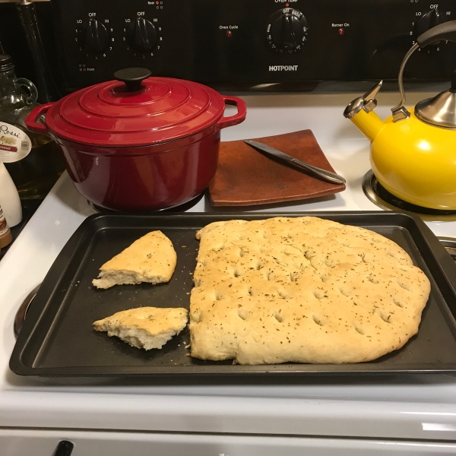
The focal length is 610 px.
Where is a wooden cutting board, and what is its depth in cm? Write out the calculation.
Location: (268, 174)
Endpoints: (212, 180), (329, 165)
Size in the image = sqrt((329 - 212)^2 + (180 - 165)^2) = 118 px
Actual size: about 17.9 cm
Depth = focal length * actual size / size in the image = 610 * 17.9 / 118 = 92.5 cm
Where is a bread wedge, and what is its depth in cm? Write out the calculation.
Location: (144, 325)
Endpoints: (94, 328), (186, 323)
Size in the image = sqrt((186 - 94)^2 + (328 - 323)^2) = 92 px
Actual size: about 10.5 cm
Depth = focal length * actual size / size in the image = 610 * 10.5 / 92 = 69.6 cm
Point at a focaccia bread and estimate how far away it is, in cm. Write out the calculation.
Location: (301, 292)
Endpoints: (191, 292), (426, 294)
Size in the image = sqrt((426 - 191)^2 + (294 - 292)^2) = 235 px
Actual size: about 27.9 cm
Depth = focal length * actual size / size in the image = 610 * 27.9 / 235 = 72.4 cm
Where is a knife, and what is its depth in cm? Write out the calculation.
Location: (296, 163)
Endpoints: (244, 140), (344, 183)
Size in the image = sqrt((344 - 244)^2 + (183 - 140)^2) = 109 px
Actual size: about 16.7 cm
Depth = focal length * actual size / size in the image = 610 * 16.7 / 109 = 93.5 cm
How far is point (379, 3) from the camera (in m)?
0.889
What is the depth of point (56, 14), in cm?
90.1
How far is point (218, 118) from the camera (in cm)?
81.9
